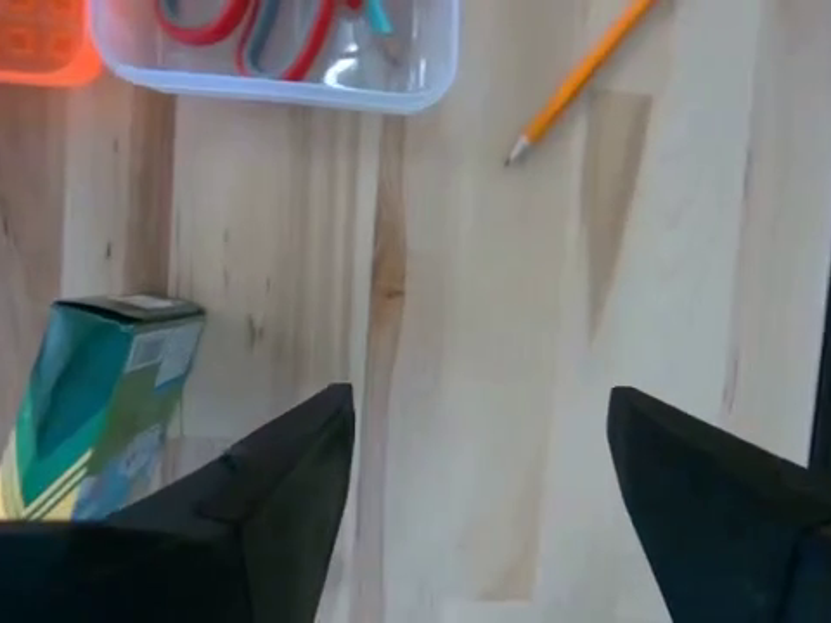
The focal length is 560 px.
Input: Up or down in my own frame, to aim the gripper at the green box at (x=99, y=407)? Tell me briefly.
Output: It's down in the gripper's frame.
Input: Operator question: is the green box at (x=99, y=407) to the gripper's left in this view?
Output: Yes
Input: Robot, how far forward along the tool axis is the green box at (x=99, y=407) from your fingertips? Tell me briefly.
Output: 0.058 m forward.
